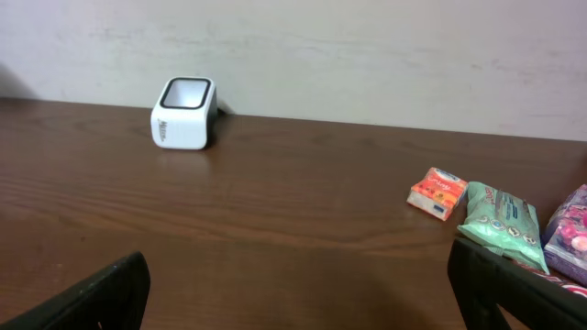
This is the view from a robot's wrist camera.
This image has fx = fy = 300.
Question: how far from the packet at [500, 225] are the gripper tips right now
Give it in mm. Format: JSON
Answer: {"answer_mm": 317}

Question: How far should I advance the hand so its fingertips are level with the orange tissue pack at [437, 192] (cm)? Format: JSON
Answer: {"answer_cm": 25.9}

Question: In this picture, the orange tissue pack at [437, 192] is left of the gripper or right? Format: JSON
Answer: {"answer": "right"}

